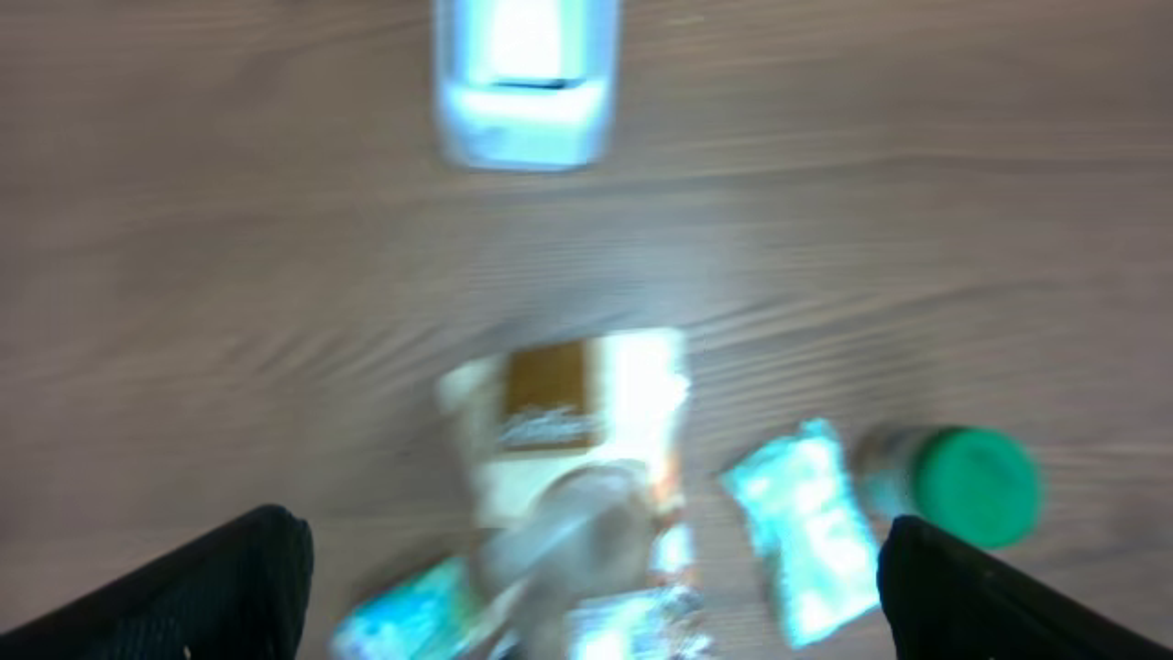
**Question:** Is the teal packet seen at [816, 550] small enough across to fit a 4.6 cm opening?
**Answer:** No.

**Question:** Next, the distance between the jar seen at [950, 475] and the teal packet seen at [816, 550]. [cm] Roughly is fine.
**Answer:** 9

